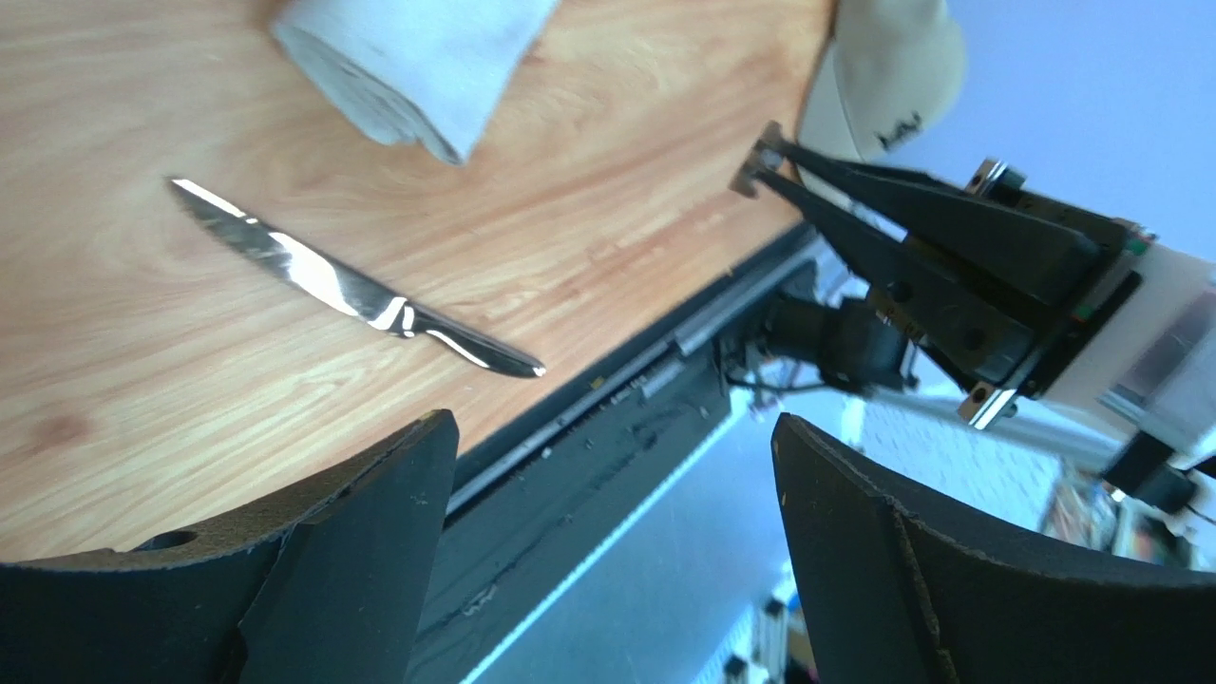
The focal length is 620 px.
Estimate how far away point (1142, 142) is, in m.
0.60
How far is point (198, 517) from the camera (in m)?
0.26
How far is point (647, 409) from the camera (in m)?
0.50
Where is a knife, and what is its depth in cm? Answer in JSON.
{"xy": [301, 264], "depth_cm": 26.4}
